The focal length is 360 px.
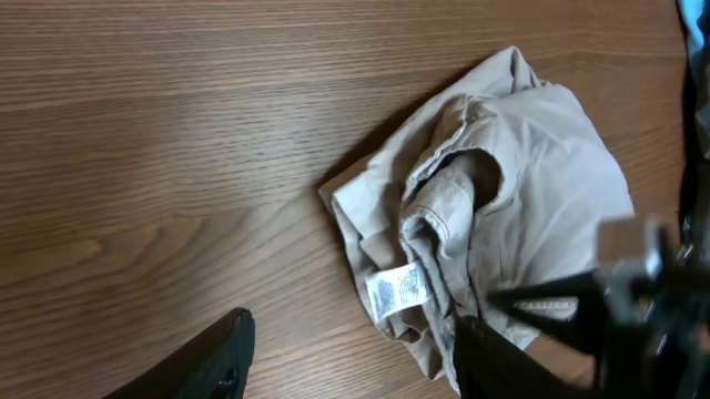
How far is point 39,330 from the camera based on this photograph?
0.233m

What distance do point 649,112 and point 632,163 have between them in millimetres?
72

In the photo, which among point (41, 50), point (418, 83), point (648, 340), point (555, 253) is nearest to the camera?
point (648, 340)

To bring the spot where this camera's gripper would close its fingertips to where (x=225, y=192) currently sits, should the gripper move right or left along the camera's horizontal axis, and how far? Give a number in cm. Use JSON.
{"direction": "left", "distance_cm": 9.7}

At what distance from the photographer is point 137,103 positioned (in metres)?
0.244

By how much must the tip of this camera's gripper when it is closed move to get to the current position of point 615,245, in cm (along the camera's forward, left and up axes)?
(8.9, -13.5, 1.1)

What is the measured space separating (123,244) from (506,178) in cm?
27.9

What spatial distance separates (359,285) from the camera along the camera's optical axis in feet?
1.017

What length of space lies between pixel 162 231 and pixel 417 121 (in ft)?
0.718

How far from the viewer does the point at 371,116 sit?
312 millimetres

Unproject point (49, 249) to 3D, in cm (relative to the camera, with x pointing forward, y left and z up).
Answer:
(23.1, 19.9, -3.2)

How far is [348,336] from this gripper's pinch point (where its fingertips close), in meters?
0.243

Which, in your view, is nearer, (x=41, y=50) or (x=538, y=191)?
(x=41, y=50)

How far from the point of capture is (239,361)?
0.282 feet

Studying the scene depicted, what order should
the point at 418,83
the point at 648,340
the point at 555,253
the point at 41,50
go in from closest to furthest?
1. the point at 648,340
2. the point at 41,50
3. the point at 555,253
4. the point at 418,83

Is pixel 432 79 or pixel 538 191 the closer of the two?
pixel 538 191

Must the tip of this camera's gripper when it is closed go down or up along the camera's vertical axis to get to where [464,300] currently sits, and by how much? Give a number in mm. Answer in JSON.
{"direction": "down", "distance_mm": 44}

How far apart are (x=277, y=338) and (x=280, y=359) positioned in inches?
0.74

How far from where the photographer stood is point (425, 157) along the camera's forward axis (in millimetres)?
273

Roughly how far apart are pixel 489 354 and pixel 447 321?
0.740 feet

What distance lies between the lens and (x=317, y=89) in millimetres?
292

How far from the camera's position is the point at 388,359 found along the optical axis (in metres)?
0.340

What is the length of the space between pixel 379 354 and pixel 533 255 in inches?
6.43

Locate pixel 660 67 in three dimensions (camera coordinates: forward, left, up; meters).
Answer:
(0.465, -0.398, 0.175)

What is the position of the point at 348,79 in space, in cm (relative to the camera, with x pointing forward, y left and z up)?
(30.1, 0.6, 10.2)

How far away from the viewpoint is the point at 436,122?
313 mm

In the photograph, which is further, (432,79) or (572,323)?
(432,79)
